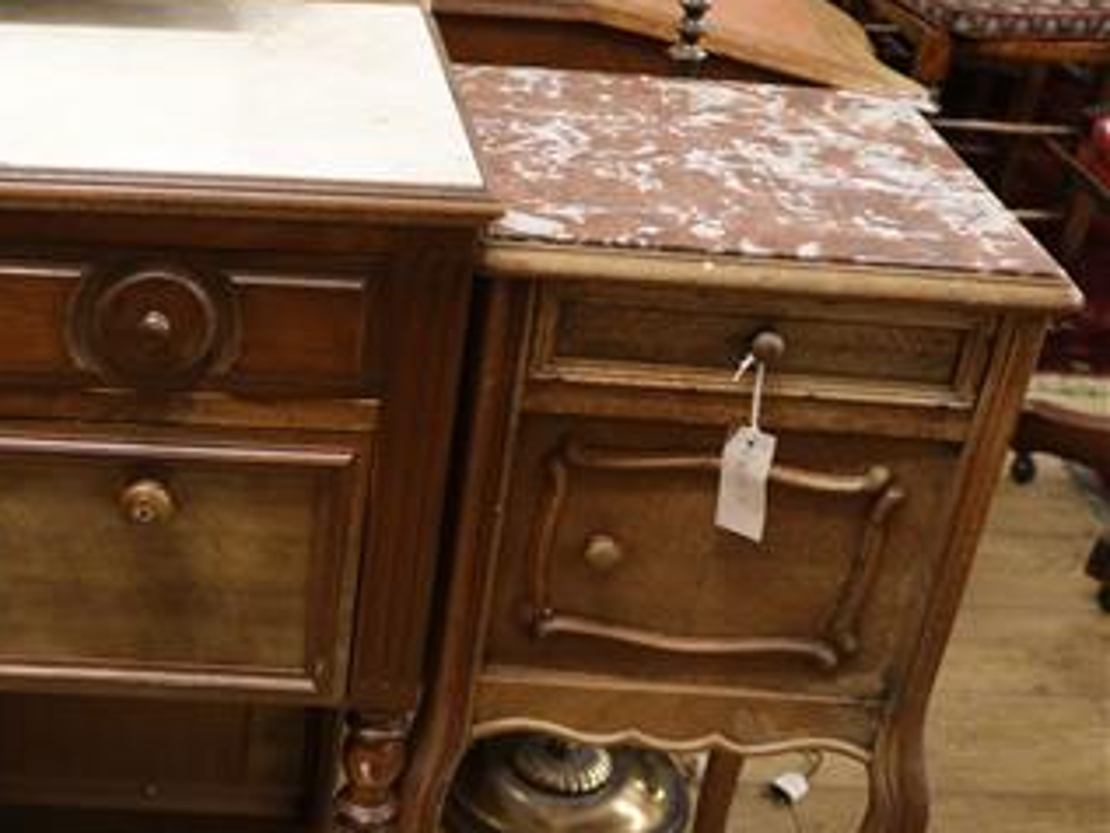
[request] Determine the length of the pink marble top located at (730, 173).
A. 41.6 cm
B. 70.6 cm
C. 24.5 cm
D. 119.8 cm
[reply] A. 41.6 cm
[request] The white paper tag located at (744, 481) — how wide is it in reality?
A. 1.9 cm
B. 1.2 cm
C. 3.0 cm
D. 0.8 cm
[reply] C. 3.0 cm
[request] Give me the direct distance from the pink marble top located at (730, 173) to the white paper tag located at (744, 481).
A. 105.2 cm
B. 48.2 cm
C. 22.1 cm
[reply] C. 22.1 cm
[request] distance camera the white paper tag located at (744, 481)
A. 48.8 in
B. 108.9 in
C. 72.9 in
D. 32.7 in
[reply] C. 72.9 in
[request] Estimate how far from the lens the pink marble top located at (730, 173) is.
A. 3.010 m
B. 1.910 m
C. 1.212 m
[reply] B. 1.910 m
